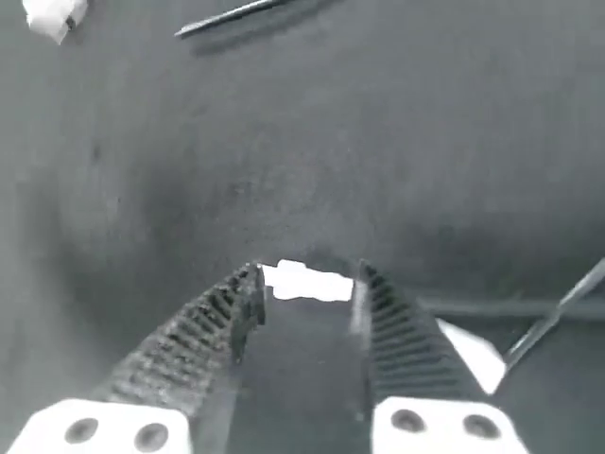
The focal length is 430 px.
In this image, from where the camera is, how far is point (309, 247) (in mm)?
182

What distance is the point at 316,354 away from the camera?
18.4 cm

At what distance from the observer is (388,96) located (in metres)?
0.17

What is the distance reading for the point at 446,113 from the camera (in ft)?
0.55

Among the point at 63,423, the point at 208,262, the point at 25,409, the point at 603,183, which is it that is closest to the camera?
the point at 63,423

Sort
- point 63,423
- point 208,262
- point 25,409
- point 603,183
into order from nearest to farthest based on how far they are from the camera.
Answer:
point 63,423 → point 603,183 → point 208,262 → point 25,409

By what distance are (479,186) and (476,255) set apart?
0.03 m

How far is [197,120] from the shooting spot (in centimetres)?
18.8

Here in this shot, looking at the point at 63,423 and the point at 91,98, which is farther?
the point at 91,98

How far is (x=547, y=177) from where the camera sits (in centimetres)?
16.2

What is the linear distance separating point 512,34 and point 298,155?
93 millimetres

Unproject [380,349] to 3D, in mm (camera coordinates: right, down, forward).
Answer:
(18, 28, 94)

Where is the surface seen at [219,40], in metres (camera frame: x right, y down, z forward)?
(-0.033, -0.077, 0.183)

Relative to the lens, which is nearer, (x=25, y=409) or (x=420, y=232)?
(x=420, y=232)

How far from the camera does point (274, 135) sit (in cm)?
18.1

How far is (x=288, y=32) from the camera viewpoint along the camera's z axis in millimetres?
177

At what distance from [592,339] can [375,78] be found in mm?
130

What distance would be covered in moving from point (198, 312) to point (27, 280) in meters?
0.15

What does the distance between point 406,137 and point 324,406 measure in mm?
118

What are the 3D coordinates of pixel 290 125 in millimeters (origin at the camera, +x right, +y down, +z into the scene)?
(-3, -40, 180)

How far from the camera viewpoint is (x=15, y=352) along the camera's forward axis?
21.4 cm

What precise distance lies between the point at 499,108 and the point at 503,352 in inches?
3.72

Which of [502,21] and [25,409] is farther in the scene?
[25,409]
